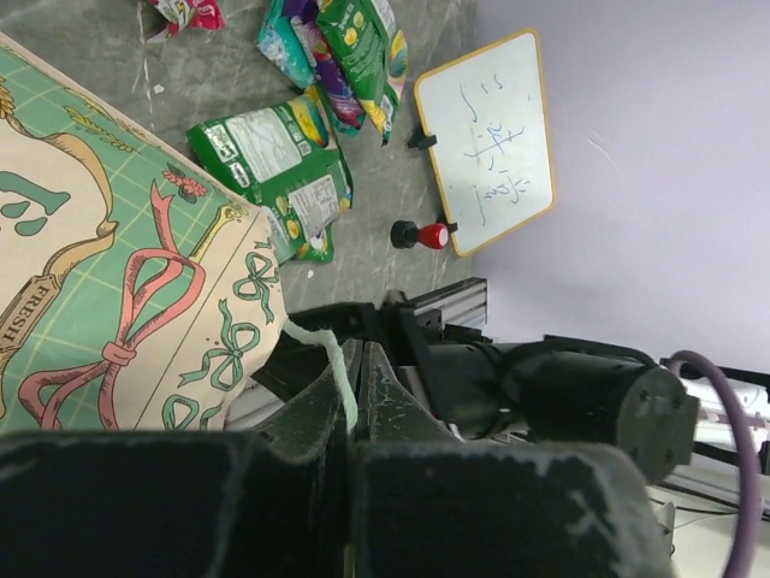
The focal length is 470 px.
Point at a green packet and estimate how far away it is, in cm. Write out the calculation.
Position in the image: (277, 155)
Edge pixels: (252, 112), (302, 246)
Size in pixels = √((302 − 252)² + (246 − 112)²) = 143 px
Actual size ≈ 12.7 cm
Depth = focal length × actual size / size in pixels = 470 × 12.7 / 143 = 41.7 cm
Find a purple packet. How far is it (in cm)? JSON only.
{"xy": [314, 42], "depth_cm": 43.9}
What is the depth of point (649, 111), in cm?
72.0
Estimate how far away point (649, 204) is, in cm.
74.7
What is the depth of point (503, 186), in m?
0.767
